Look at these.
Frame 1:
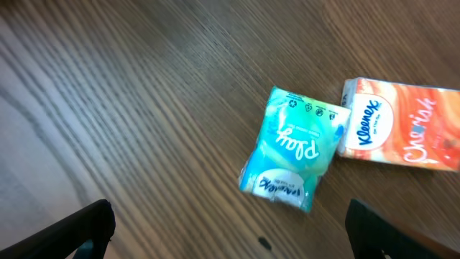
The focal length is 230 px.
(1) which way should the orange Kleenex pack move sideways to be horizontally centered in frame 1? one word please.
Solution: left
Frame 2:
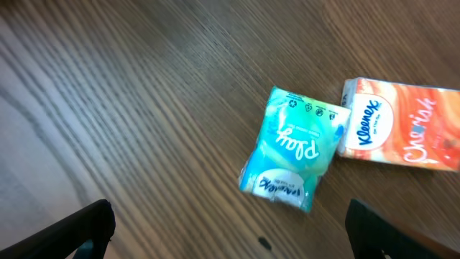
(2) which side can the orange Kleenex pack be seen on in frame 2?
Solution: right
